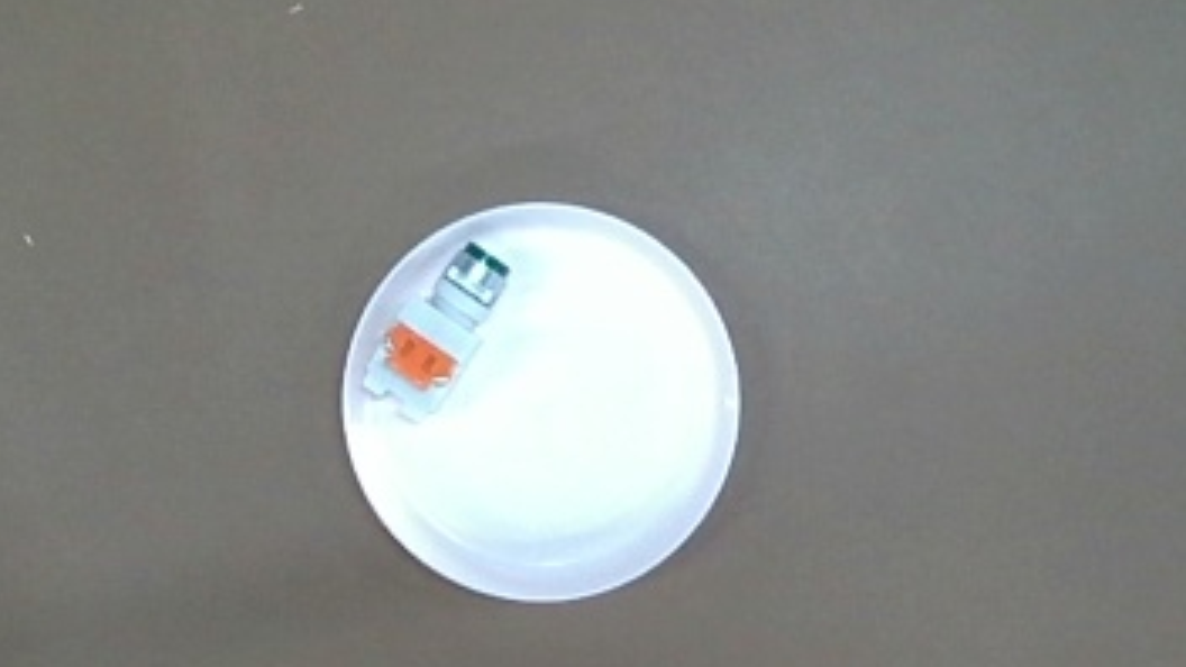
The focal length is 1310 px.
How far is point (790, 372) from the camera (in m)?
0.620
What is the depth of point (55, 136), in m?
0.614
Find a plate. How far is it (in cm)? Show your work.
Position in the image: (574, 453)
Opposite edges: (400, 262), (682, 543)
Size in pixels = √((682 − 400)² + (543 − 262)²) = 398 px
True size ≈ 18.5 cm
Depth = focal length × true size / size in pixels = 1310 × 18.5 / 398 = 60.9 cm
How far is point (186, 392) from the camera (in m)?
0.627
